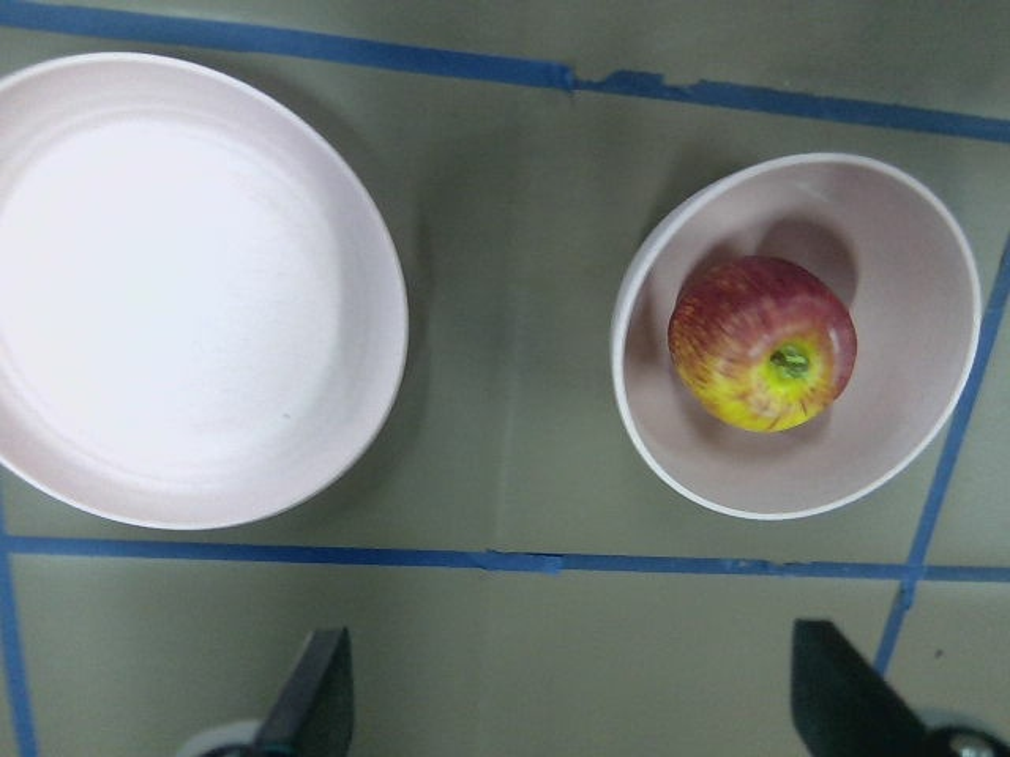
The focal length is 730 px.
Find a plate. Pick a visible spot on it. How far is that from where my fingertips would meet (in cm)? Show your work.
Where the fingertips would meet: pixel (565, 642), depth ~ 16.0 cm
Plate: pixel (205, 298), depth ~ 32.0 cm
Ahead = object depth - fingertip depth = 32.0 - 16.0 = 16.0 cm
Right of the fingertips ~ -14.6 cm
Down from the fingertips ~ -9.3 cm
Straight-line distance = sqrt(ahead**2 + right**2 + down**2) = sqrt(16.0**2 + (-14.6)**2 + (-9.3)**2) = 23.6 cm
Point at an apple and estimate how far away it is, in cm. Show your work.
Position in the image: (763, 338)
Edge pixels: (704, 273), (820, 410)
Apparent size = sqrt((820 - 704)**2 + (410 - 273)**2) = 180 px
Physical size ~ 7.3 cm
Distance = focal length * physical size / apparent size = 730 * 7.3 / 180 = 29.6 cm
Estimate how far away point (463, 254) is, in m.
0.329
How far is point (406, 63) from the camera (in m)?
0.300
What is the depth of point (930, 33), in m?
0.318
